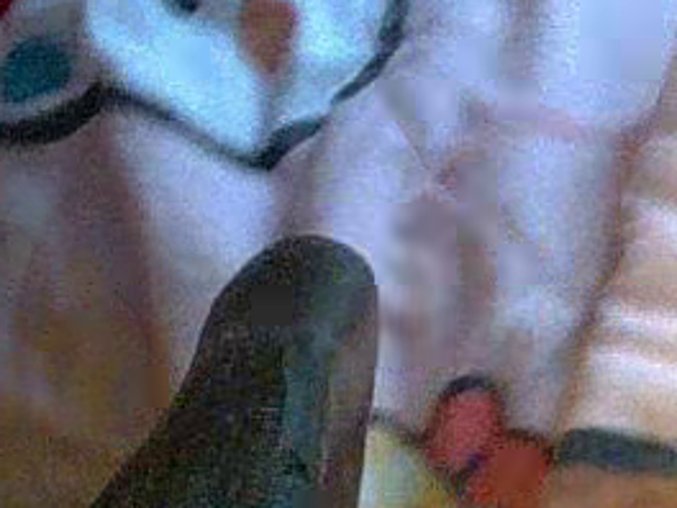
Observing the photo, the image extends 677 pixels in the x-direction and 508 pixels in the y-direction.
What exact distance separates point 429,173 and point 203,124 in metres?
0.083

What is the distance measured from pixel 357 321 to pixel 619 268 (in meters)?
0.223

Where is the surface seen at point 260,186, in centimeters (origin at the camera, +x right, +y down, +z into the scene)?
(-2.6, -2.3, 34.9)

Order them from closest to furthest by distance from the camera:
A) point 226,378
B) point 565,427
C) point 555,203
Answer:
1. point 226,378
2. point 565,427
3. point 555,203

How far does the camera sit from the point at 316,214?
0.336m

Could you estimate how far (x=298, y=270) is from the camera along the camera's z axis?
96mm

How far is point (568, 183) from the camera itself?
0.324 m

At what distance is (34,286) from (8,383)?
3.2cm

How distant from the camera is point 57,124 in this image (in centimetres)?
36.3

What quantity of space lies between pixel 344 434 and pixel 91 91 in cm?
30.5

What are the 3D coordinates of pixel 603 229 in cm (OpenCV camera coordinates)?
(8.1, -0.7, 31.1)

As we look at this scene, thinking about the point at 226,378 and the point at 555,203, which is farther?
the point at 555,203

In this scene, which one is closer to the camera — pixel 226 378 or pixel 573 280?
pixel 226 378

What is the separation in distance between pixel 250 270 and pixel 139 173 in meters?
0.256

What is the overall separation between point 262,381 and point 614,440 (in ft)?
0.703

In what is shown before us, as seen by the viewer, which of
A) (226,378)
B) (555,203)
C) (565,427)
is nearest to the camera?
(226,378)

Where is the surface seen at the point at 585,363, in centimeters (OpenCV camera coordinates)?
(6.8, 3.0, 28.3)

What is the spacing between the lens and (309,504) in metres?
0.065

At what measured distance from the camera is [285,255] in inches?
3.99

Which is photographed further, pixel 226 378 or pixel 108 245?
pixel 108 245

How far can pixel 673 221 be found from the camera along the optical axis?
0.994 ft

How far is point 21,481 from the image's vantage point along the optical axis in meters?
0.346

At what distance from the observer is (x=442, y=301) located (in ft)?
1.023
